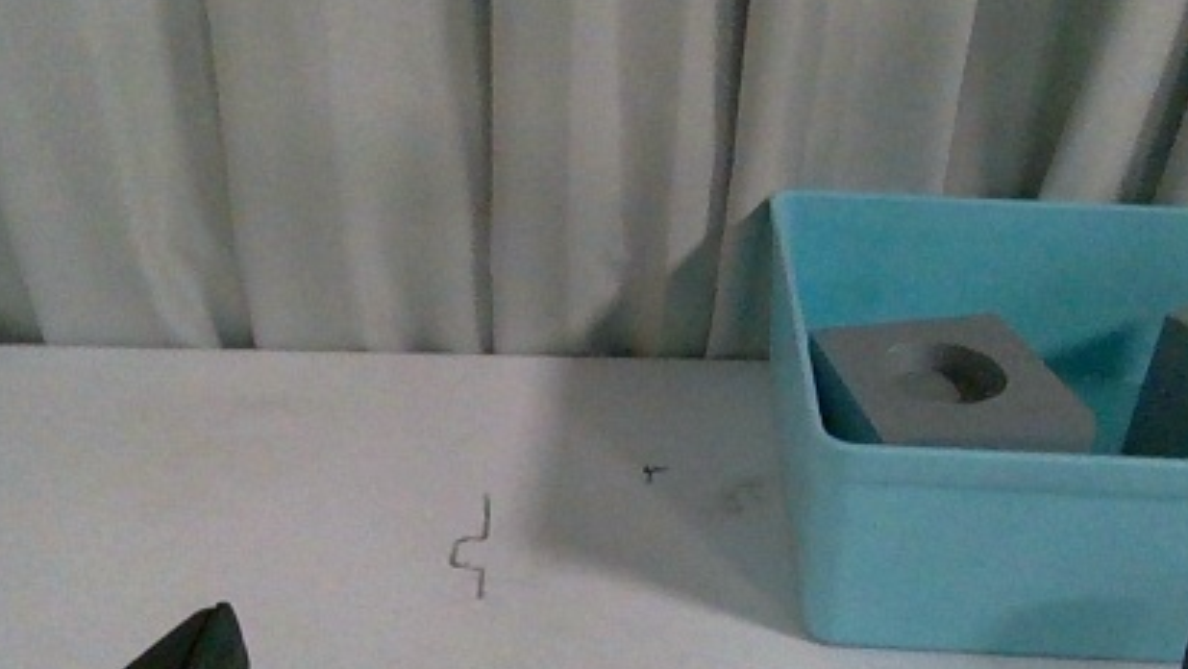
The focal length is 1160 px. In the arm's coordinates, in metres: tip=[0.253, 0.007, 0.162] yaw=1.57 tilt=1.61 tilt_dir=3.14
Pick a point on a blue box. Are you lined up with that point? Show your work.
Blue box: at (978, 555)
Where the gripper would land if it went straight down: below the picture
Error right in the picture ≈ 0.144 m
Error up in the picture ≈ 0.260 m
Picture right, in the arm's axes = (cos(yaw), sin(yaw)) = (cos(1.57), sin(1.57)) = (0.001, 1.000)
Picture up, in the arm's axes = (-sin(yaw), cos(yaw)) = (-1.000, 0.001)
Move = error right · picture right + error up · picture up = 0.144 · (0.001, 1.000) + 0.260 · (-1.000, 0.001) = (-0.260, 0.144) m
New position = tip + move = (0.253, 0.007) + (-0.260, 0.144) = (-0.007, 0.151) m
Length of the move = √((-0.260)² + 0.144²) = 0.297 m
Lined up (within 0.02 m)? 0.297 ≥ 0.02, so no
